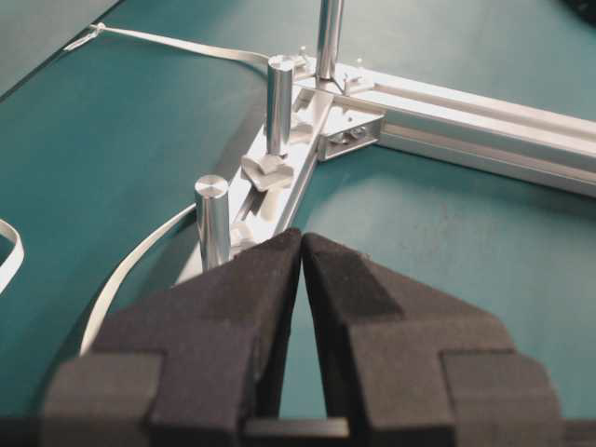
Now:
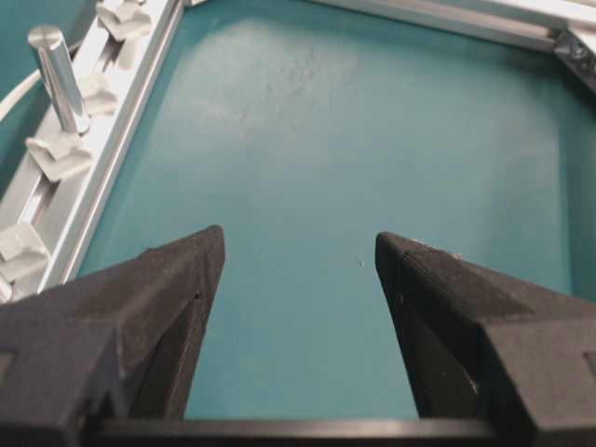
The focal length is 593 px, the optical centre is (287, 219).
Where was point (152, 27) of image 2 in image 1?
[293, 179]
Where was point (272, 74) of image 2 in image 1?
[405, 232]
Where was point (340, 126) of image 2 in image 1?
[480, 290]
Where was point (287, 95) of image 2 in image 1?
[421, 254]
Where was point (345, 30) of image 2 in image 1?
[478, 191]
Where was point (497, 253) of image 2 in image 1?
out of view
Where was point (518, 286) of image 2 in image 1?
on the gripper
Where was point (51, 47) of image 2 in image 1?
[216, 196]
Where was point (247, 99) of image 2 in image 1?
[380, 255]
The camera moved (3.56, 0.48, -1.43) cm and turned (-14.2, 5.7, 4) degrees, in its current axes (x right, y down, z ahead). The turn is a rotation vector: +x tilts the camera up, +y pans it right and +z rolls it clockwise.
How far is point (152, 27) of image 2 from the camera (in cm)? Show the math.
In image 1: (293, 179)
Lens distortion: small
With the camera's turn undone = (293, 179) rotated by (14.2, -5.7, -4) degrees = (224, 27)
Disparity in x = 224 - 152 = 72 px
Pixels from centre = 224 - 287 = -63 px
Depth = (focal length × move right - pixels from centre × move ahead) / disparity = (593 × 3.56 - (-63) × (-1.43)) / 72 = (2111.08 - 90.09) / 72 = 2020.99 / 72 = 28.1 cm
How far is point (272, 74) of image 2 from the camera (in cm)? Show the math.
In image 1: (405, 232)
Lens distortion: small
With the camera's turn undone = (405, 232) rotated by (14.2, -5.7, -4) degrees = (342, 77)
Disparity in x = 342 - 272 = 70 px
Pixels from centre = 342 - 287 = 55 px
Depth = (focal length × move right - pixels from centre × move ahead) / disparity = (593 × 3.56 - 55 × (-1.43)) / 70 = (2111.08 - (-78.65)) / 70 = 2189.73 / 70 = 31.3 cm
